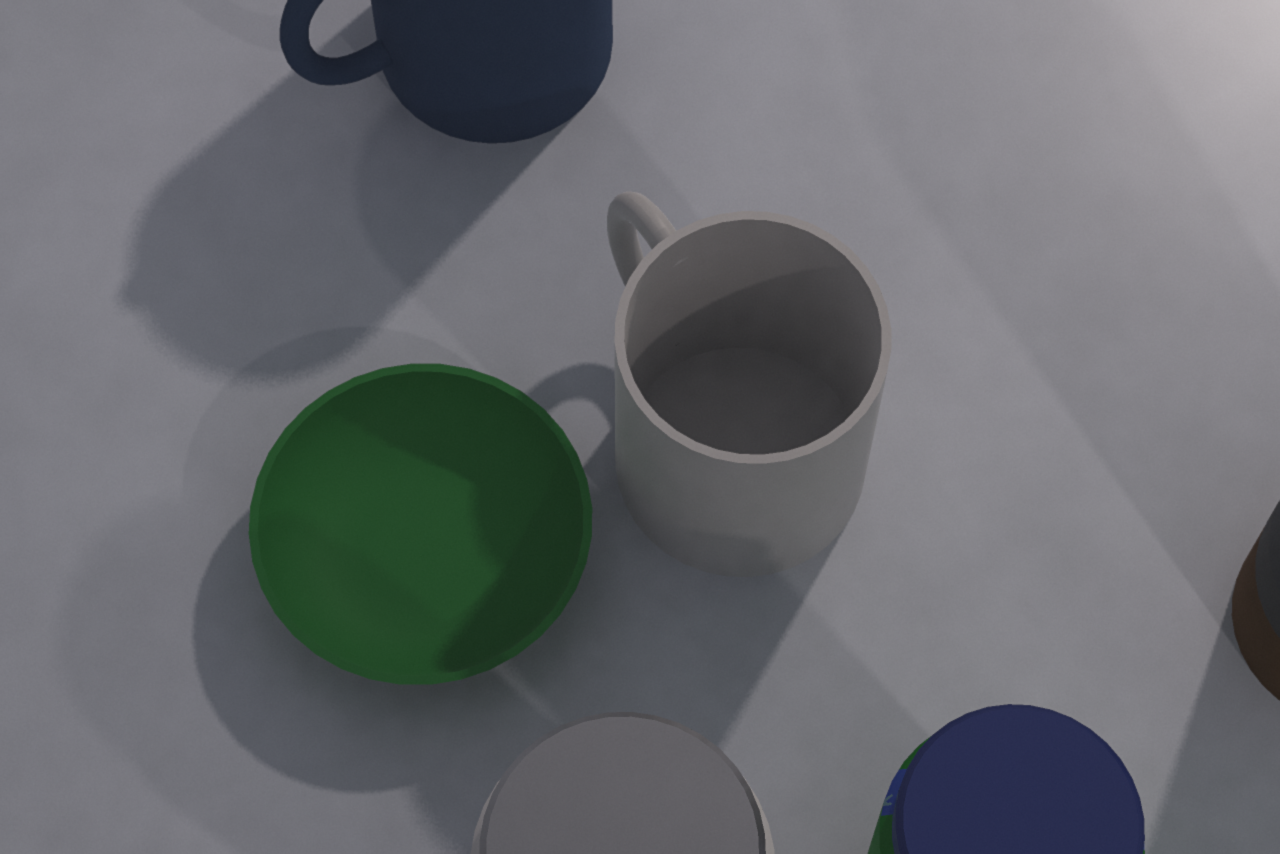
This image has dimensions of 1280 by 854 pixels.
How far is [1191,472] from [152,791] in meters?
0.37

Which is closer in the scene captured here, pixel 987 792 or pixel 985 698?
pixel 987 792

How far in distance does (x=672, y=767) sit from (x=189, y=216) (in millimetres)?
330

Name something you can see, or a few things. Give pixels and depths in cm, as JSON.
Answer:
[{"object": "bowl", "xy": [420, 524], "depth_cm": 98.6}]

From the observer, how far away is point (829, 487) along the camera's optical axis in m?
0.93

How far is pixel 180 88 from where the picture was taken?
41.48 inches

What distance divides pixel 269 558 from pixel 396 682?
6.3cm

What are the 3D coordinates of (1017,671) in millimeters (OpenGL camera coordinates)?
(126, -82, -971)

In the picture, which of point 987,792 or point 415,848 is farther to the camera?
point 415,848

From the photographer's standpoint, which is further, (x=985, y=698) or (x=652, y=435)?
(x=985, y=698)

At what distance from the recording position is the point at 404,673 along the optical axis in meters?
0.95

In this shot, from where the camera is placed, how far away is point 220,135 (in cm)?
104.6

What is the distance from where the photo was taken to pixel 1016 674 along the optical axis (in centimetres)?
97.1

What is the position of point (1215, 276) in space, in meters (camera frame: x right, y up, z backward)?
(0.203, 0.053, -1.027)

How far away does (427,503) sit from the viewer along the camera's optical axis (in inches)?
38.92

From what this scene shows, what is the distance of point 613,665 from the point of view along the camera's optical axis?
3.186ft

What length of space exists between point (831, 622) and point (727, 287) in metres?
0.12

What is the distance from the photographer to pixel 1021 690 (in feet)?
3.18
